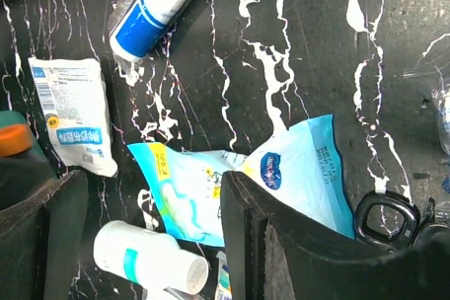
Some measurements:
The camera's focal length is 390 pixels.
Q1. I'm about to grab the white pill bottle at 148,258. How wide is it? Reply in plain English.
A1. About 42 mm, judging by the image.

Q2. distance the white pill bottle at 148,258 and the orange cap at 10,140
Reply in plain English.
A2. approx 136 mm

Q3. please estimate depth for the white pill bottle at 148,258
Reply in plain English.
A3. Roughly 300 mm.

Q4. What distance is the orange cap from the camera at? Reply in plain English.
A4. 280 mm or so.

